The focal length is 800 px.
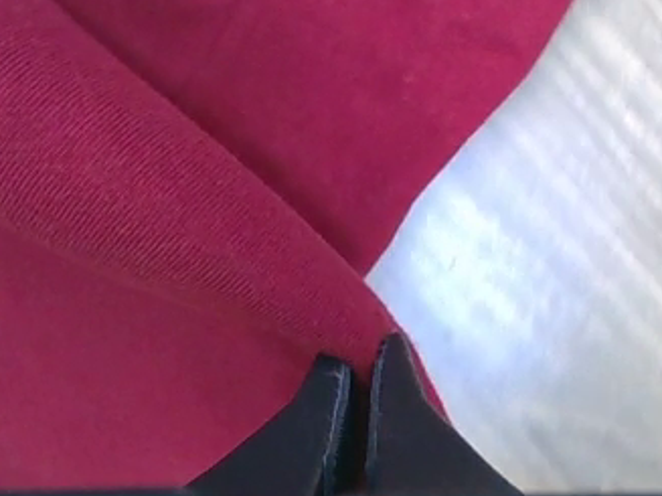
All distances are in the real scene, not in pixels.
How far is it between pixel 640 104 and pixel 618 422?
10.4 centimetres

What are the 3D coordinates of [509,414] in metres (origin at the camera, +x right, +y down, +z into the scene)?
(0.058, 0.054, 0.255)

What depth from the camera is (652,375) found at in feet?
0.836

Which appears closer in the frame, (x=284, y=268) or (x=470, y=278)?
(x=284, y=268)

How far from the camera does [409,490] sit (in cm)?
7.8

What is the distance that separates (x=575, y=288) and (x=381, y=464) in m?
0.178

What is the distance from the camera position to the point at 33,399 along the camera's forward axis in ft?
0.738

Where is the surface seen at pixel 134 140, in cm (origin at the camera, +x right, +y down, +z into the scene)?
(-3.8, -2.1, 15.8)

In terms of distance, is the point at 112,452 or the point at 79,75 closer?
the point at 79,75

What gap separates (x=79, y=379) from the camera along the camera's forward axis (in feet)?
0.728

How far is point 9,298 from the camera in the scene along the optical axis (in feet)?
0.711

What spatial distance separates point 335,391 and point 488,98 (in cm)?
14.3

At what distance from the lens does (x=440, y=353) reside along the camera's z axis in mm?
250

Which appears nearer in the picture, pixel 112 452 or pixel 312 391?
pixel 312 391

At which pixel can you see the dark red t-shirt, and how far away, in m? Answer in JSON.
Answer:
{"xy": [51, 124], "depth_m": 0.158}

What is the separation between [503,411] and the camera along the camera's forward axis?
0.837ft

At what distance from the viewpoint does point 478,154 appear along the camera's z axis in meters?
0.239

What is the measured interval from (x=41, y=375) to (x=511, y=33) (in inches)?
6.41
